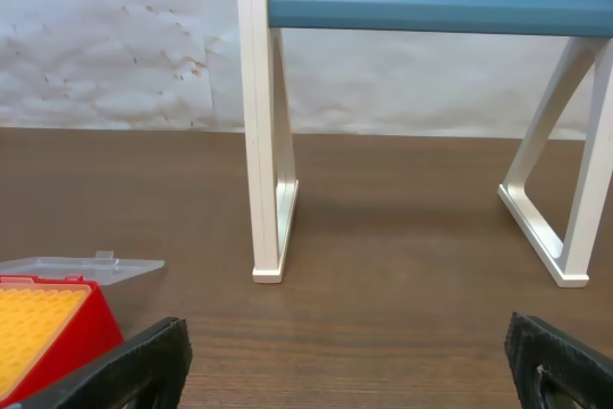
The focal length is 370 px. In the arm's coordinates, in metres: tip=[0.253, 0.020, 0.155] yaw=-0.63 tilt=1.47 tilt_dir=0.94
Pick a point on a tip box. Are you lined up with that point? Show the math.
Tip box: pixel (34, 325)
Spot straight below the gripper: below the image
Gap right in the image ≈ -0.201 m
Gap up in the image ≈ 0.084 m
Image right, in the arm's axes = (cos(yaw), sin(yaw)) = (cos(-0.63), sin(-0.63)) = (0.808, -0.589)
Image up, in the arm's axes = (-sin(yaw), cos(yaw)) = (0.589, 0.808)
Move = gap right × image right + gap up × image up = -0.201 × (0.808, -0.589) + 0.084 × (0.589, 0.808) = (-0.113, 0.186) m
Target = tip + move = (0.253, 0.020) + (-0.113, 0.186) = (0.140, 0.206) m
Length of the move = √((-0.113)² + 0.186²) = 0.218 m
Lined up (within 0.02 m)? 0.218 ≥ 0.02, so no
